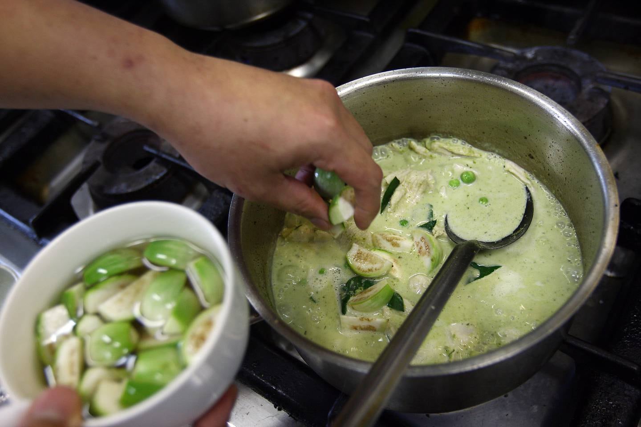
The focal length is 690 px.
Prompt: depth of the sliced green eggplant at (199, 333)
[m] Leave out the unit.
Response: 0.340

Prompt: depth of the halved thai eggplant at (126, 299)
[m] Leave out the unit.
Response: 0.367

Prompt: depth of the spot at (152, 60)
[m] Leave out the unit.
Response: 0.406

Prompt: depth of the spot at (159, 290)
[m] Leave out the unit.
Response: 0.363

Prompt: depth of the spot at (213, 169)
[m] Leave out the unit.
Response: 0.430

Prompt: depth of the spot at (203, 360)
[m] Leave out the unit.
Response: 0.322

